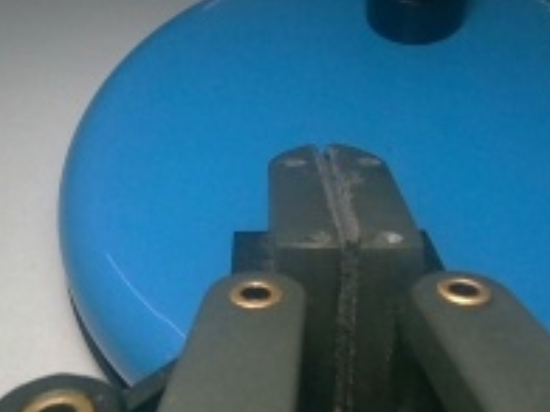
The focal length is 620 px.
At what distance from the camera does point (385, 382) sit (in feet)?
0.264

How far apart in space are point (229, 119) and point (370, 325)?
69mm

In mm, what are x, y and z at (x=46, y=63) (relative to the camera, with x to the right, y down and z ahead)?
(-71, -44, 191)

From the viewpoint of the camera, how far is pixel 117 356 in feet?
0.375

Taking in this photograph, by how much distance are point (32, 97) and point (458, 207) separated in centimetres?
12.9

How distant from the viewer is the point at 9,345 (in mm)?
136

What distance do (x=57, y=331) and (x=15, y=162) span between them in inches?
2.17

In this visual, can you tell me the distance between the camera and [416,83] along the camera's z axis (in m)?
0.139

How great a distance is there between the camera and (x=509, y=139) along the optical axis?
12.8cm

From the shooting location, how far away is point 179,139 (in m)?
0.133

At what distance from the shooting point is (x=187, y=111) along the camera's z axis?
13.8 centimetres

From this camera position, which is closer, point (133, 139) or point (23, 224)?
point (133, 139)

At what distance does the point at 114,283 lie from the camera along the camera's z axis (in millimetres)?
116

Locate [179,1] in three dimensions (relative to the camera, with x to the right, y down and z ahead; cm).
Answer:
(-3.2, -6.9, 20.5)

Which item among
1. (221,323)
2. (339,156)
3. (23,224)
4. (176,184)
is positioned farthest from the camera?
(23,224)

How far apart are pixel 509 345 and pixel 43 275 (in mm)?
115

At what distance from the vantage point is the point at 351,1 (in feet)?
0.516

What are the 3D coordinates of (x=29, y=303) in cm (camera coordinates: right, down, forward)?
(-5.7, 2.3, 14.2)

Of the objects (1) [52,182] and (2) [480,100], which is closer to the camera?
(2) [480,100]

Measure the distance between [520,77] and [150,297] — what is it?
0.095 meters

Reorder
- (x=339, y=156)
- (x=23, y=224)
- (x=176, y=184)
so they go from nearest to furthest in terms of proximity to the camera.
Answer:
(x=339, y=156)
(x=176, y=184)
(x=23, y=224)

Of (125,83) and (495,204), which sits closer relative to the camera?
(495,204)
